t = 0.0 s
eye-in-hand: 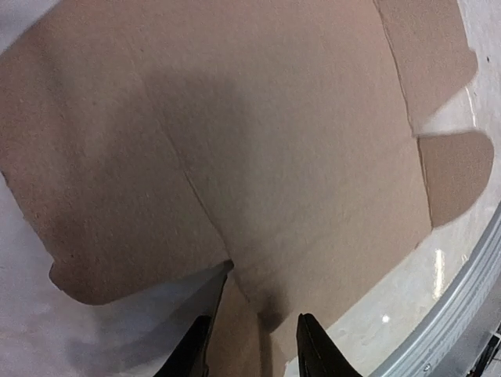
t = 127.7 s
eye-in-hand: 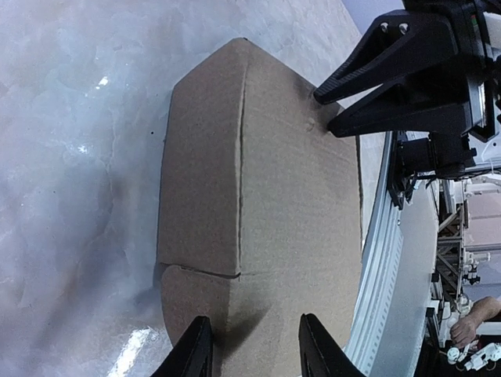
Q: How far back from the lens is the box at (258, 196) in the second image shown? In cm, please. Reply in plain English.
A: Its depth is about 10.7 centimetres.
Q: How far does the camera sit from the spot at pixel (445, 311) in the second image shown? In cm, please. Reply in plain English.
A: Its depth is about 77.5 centimetres.
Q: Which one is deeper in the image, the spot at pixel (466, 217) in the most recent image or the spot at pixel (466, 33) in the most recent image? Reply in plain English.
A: The spot at pixel (466, 217) in the most recent image lies farther out.
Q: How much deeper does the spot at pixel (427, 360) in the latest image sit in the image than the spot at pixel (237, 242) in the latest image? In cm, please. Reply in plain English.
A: It's 60.8 centimetres deeper.
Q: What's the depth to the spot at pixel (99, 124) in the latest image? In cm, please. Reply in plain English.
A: Roughly 12.1 centimetres from the viewpoint.
